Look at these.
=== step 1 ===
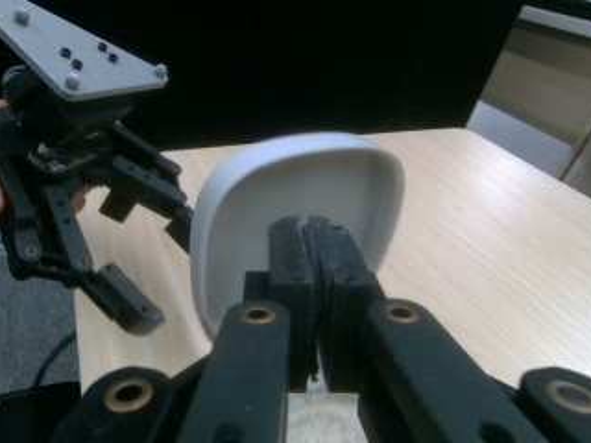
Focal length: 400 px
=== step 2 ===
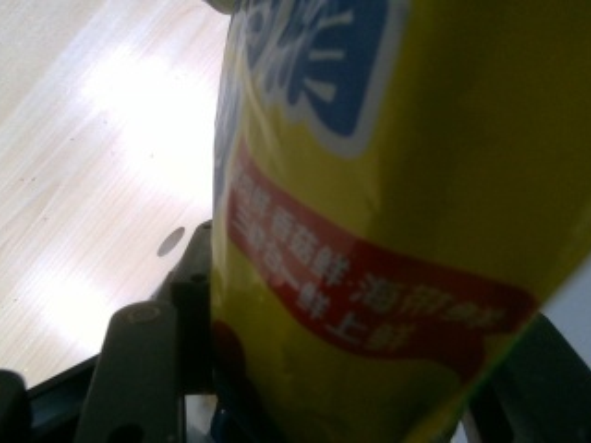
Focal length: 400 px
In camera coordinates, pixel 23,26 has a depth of 7 inches.
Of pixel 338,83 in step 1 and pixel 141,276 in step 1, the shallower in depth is pixel 141,276 in step 1.
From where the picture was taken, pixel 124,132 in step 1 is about 9 inches away.
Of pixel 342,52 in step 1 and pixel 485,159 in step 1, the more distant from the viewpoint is pixel 342,52 in step 1.
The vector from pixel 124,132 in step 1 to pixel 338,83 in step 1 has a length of 36 inches.
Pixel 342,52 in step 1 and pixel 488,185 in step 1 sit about 26 inches from each other.
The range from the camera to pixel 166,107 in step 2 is 12 inches.
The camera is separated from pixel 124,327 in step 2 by 3 inches.
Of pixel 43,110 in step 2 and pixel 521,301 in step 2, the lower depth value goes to pixel 521,301 in step 2.
